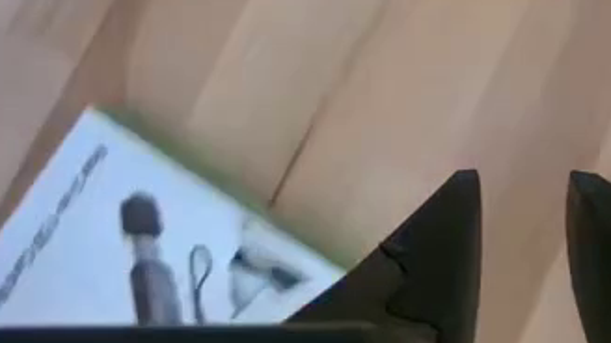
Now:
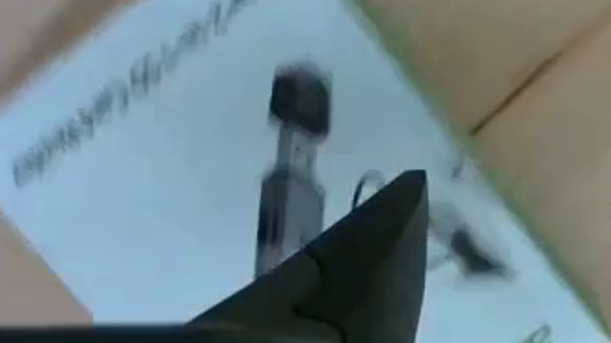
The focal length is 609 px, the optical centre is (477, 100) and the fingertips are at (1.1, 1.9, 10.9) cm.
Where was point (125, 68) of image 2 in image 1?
[28, 237]
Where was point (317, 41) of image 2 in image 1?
[141, 179]
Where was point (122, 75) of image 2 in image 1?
[26, 243]
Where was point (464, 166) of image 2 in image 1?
[261, 223]
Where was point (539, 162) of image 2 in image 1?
[319, 208]
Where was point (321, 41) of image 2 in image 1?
[143, 178]
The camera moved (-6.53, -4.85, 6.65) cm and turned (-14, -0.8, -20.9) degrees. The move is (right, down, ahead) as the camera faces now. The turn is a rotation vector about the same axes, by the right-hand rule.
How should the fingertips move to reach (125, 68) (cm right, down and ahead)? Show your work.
In image 1: (28, 237)
Lens distortion: small
With the camera's turn undone = (28, 237) rotated by (14, 0.8, 20.9) degrees = (45, -78)
Disparity in y = -78 - 68 = -146 px
Pixels from centre = -78 - 100 = -178 px
Depth = (focal length * move down - pixels from centre * move ahead) / disparity = (609 * (-4.85) - (-178) * 6.65) / (-146) = (-2953.65 - (-1183.7)) / (-146) = -1769.95 / (-146) = 12.1 cm
Right of the camera = (x - centre x) * depth / focal length = (125 - 477) * 12.1 / 609 = -7.0 cm
Down from the camera = (y - centre y) * depth / focal length = (68 - 100) * 12.1 / 609 = -0.6 cm
Offset = (right, down, depth) - fingertips = (-7.0, -0.6, 12.1) - (1.1, 1.9, 10.9) = (-8.1, -2.5, 1.2) cm
Would the fingertips close on that exact spot? no
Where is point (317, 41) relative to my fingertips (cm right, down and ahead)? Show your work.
In image 1: (141, 179)
Lens distortion: small
With the camera's turn undone = (141, 179) rotated by (14, 0.8, 20.9) degrees = (165, -93)
Disparity in x = 165 - 317 = -152 px
Pixels from centre = 165 - 477 = -312 px
Depth = (focal length * move right - pixels from centre * move ahead) / disparity = (609 * (-6.53) - (-312) * 6.65) / (-152) = (-3976.77 - (-2074.8)) / (-152) = -1901.97 / (-152) = 12.5 cm
Right of the camera = (x - centre x) * depth / focal length = (317 - 477) * 12.5 / 609 = -3.3 cm
Down from the camera = (y - centre y) * depth / focal length = (41 - 100) * 12.5 / 609 = -1.2 cm
Offset = (right, down, depth) - fingertips = (-3.3, -1.2, 12.5) - (1.1, 1.9, 10.9) = (-4.4, -3.1, 1.6) cm
Would the fingertips close on that exact spot? no
